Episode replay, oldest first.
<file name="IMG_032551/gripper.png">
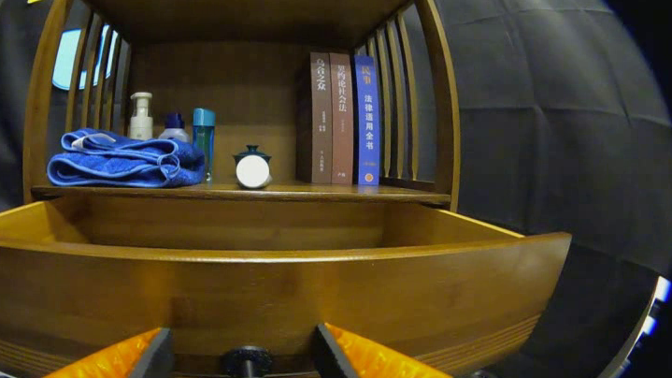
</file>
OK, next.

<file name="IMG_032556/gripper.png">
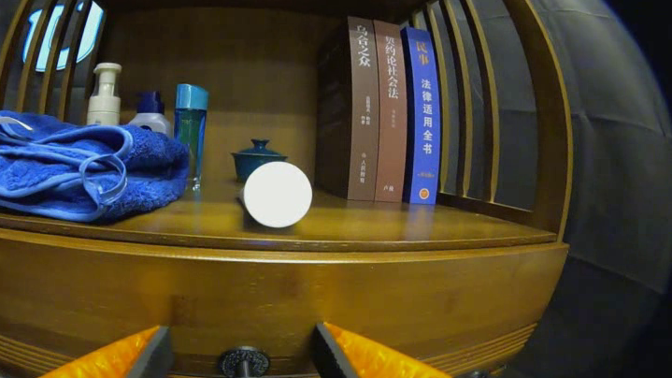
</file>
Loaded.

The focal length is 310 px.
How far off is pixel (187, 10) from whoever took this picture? 16.3 inches
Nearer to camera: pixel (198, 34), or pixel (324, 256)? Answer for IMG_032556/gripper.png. pixel (324, 256)
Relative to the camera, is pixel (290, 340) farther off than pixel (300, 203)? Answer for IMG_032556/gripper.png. no
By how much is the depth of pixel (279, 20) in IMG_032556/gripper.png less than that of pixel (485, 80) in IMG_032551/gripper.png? 15.7 inches
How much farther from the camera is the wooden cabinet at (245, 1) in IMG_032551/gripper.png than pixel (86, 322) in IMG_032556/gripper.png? 13.2 inches
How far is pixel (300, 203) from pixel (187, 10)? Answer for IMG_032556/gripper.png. 19.9 inches
